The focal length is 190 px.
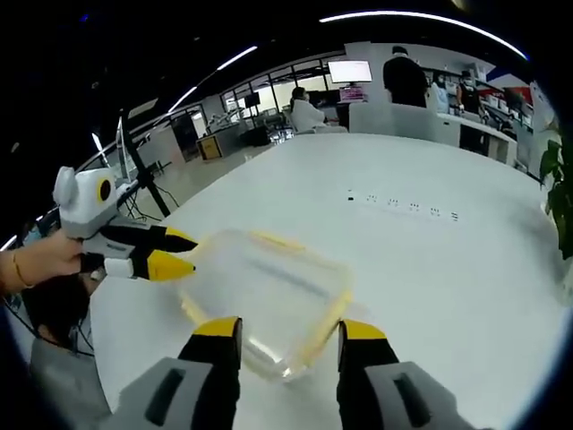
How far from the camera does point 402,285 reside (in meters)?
0.19

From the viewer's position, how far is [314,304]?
0.17 metres

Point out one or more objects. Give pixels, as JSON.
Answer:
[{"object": "container", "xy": [264, 300]}]

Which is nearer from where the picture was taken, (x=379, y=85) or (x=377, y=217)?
(x=377, y=217)

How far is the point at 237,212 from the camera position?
406mm

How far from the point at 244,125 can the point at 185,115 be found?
2.22 metres

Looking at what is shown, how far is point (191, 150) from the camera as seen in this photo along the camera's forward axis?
4875mm

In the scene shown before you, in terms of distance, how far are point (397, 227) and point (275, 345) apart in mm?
242

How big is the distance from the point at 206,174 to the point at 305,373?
3683 millimetres

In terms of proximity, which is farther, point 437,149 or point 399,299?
point 437,149

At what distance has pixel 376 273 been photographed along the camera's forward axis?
211 mm

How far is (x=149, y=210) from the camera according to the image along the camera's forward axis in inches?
98.98

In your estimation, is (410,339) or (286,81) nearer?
(410,339)

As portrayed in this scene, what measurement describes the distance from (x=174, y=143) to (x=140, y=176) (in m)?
5.58

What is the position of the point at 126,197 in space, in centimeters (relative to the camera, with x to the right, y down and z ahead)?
(-57.3, -11.2, 48.2)

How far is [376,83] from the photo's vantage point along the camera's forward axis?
2.45m

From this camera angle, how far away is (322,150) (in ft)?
2.15

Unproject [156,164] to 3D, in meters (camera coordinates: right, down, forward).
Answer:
(-3.980, -1.956, 4.448)
